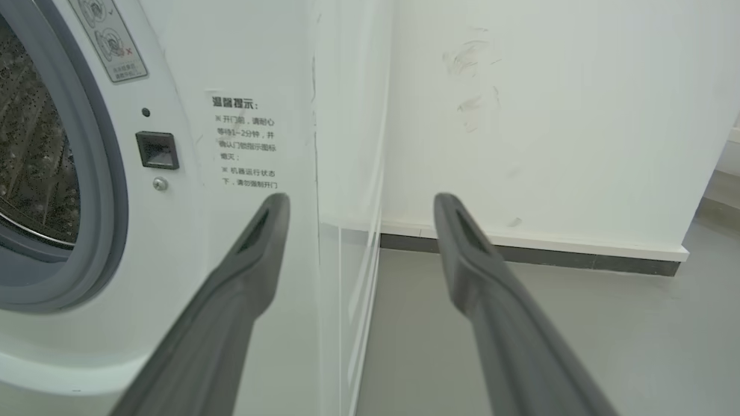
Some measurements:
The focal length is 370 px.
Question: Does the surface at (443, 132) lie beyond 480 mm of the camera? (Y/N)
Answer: Y.

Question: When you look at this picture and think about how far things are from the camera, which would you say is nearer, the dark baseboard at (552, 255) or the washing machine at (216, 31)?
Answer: From the camera's viewpoint, the closer of the dark baseboard at (552, 255) and the washing machine at (216, 31) is the washing machine.

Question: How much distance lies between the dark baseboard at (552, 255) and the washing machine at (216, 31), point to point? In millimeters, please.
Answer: The dark baseboard at (552, 255) and the washing machine at (216, 31) sit about 899 mm from each other.

